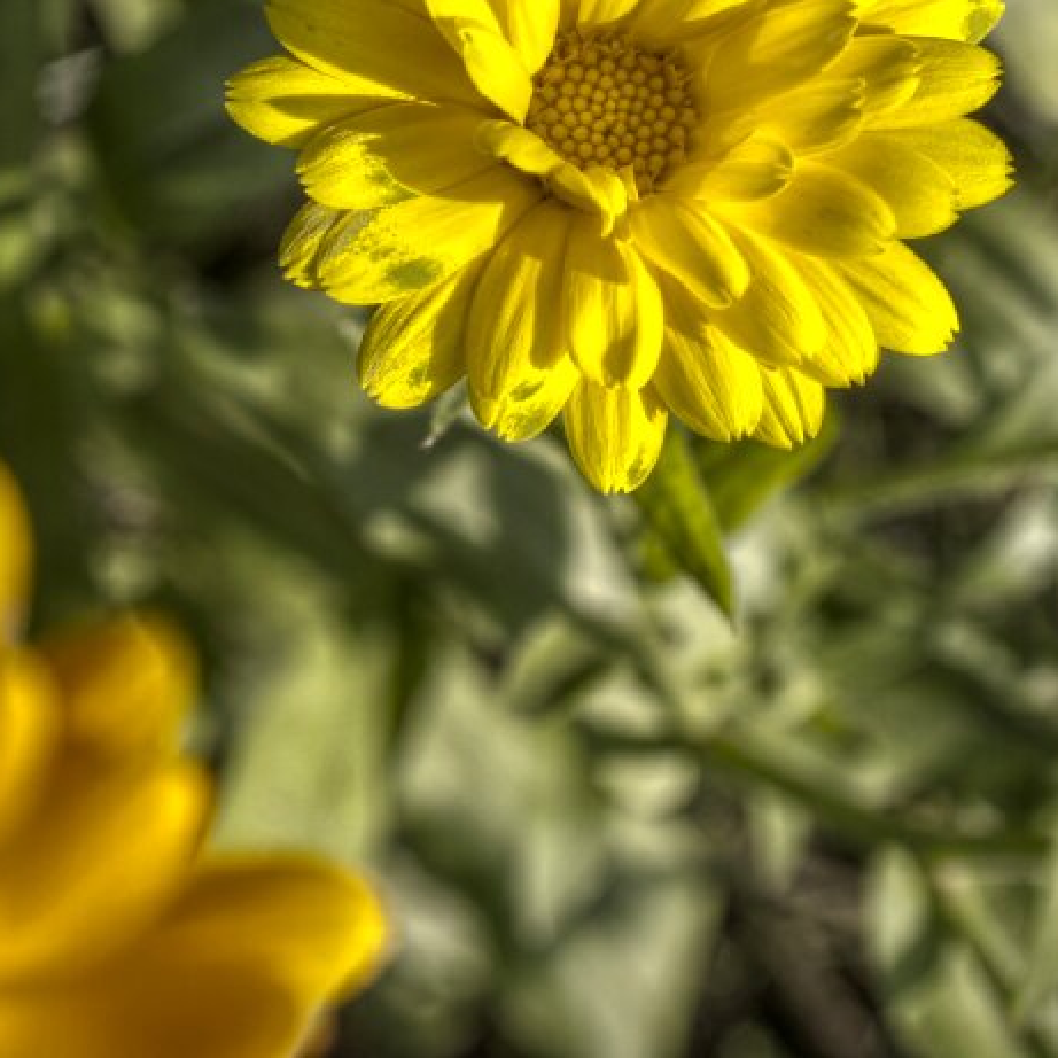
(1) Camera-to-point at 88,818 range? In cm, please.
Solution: 20.4
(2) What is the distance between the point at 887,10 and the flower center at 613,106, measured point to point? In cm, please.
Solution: 1.8
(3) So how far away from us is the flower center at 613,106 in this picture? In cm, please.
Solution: 19.7
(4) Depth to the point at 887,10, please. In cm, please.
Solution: 19.1
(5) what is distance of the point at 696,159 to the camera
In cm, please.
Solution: 19.5
